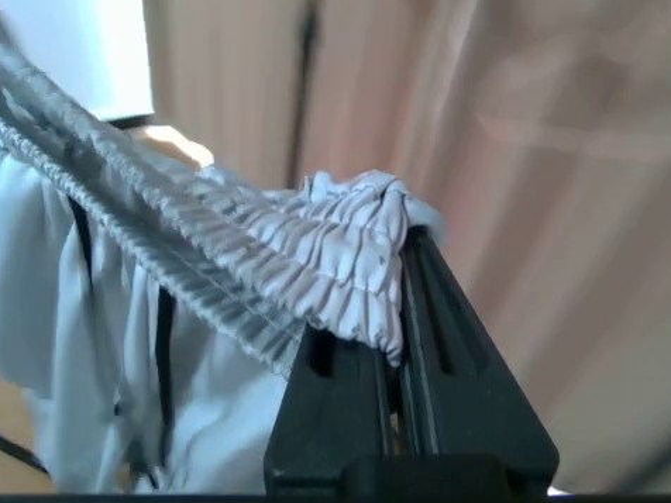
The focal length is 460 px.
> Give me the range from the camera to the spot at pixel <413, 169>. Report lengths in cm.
101.8 cm.
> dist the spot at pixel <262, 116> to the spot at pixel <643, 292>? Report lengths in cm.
98.8 cm.
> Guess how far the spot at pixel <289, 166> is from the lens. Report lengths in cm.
125.3 cm.
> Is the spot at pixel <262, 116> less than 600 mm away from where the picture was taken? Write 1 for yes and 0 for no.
0
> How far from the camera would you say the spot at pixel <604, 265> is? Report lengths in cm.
80.1 cm.
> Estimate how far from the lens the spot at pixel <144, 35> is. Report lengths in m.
1.470 m.
